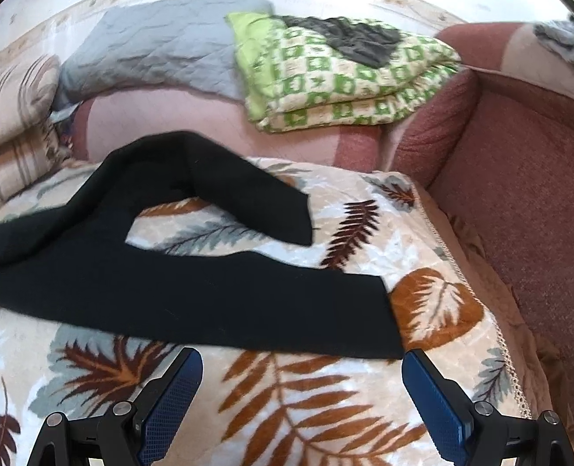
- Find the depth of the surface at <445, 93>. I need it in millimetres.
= 470
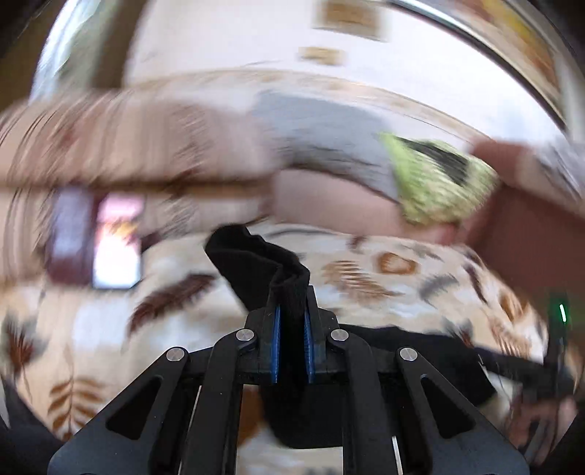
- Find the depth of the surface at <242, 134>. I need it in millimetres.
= 440
